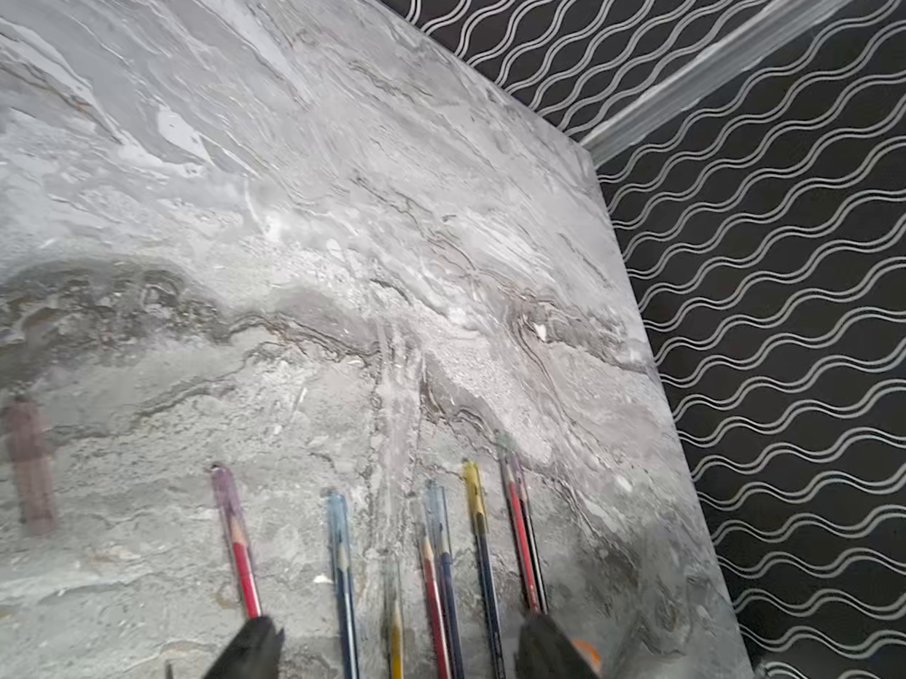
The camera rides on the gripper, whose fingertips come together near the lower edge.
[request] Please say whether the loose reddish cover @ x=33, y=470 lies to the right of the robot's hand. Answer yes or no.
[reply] no
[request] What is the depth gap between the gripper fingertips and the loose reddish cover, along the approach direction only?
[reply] 87 mm.
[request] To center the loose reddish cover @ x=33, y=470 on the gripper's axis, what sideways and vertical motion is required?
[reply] Left: 140 mm, then down: 28 mm.
